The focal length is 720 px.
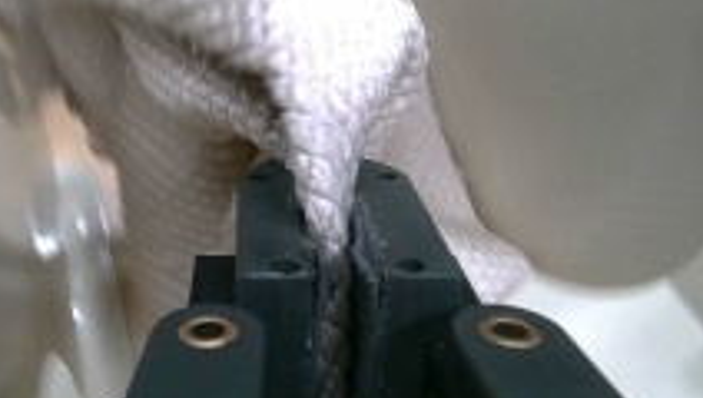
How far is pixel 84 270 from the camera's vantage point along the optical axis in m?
0.193

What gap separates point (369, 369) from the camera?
0.084 metres

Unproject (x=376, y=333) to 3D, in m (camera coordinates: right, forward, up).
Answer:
(0.002, 0.081, -0.015)

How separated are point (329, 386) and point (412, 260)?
20mm

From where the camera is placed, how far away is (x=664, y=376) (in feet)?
0.708

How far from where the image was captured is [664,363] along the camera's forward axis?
0.217m

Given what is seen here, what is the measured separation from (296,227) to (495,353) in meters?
0.030

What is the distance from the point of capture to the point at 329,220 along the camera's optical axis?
0.298 feet

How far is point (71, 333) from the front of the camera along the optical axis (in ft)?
0.613

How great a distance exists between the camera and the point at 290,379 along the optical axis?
3.15 inches

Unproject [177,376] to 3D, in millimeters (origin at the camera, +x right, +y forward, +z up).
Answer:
(-16, 63, -16)

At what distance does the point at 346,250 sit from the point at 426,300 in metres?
0.014

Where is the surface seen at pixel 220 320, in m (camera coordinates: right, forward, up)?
(-0.013, 0.071, -0.012)

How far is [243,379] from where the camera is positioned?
0.209 feet

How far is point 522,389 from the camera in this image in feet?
0.215
